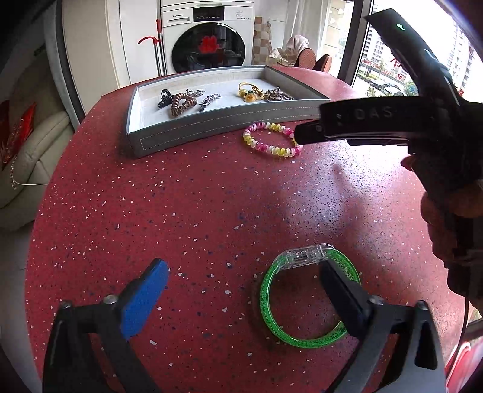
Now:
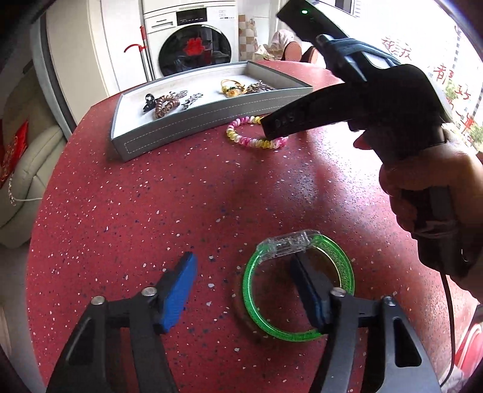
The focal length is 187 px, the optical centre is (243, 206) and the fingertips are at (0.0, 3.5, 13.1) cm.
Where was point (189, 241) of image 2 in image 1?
[207, 247]
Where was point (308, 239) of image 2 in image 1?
[322, 253]
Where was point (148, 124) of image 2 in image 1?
[166, 122]
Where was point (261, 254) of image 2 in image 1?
[279, 265]
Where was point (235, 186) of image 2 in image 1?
[253, 194]
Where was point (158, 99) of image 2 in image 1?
[175, 96]
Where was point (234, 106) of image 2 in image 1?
[253, 112]
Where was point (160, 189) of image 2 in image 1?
[176, 190]
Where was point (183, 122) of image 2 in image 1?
[202, 124]
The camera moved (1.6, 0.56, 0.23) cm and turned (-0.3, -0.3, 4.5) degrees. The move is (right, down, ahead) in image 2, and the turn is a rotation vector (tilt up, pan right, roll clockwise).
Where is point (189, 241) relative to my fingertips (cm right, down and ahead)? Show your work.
Same point in image 1: (207, 247)
Lens distortion: small
With the camera's turn undone = (207, 247) rotated by (0.3, 0.3, -4.5) degrees = (211, 249)
Shift in x = 211 - 189 = 22 px
Pixels from centre = 211 - 243 = -32 px
Depth = (focal length * move right - pixels from centre * move ahead) / shift = (187 * 1.6 - (-32) * 0.23) / 22 = (299.2 - (-7.36)) / 22 = 306.56 / 22 = 13.9 cm
Right of the camera ≈ -4.2 cm
Down from the camera ≈ 2.7 cm
Offset = (right, down, depth) - fingertips = (-4.2, 2.7, 13.9) - (0.0, 3.5, 13.1) = (-4.2, -0.8, 0.8) cm
Between the fingers? maybe
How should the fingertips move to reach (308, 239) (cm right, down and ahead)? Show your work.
Same point in image 1: (322, 253)
Lens distortion: too large to triangulate
Depth ≈ 11.9 cm
Right of the camera ≈ 4.3 cm
Down from the camera ≈ 2.2 cm
Offset = (right, down, depth) - fingertips = (4.3, 2.2, 11.9) - (0.0, 3.5, 13.1) = (4.3, -1.3, -1.2) cm
Between the fingers? maybe
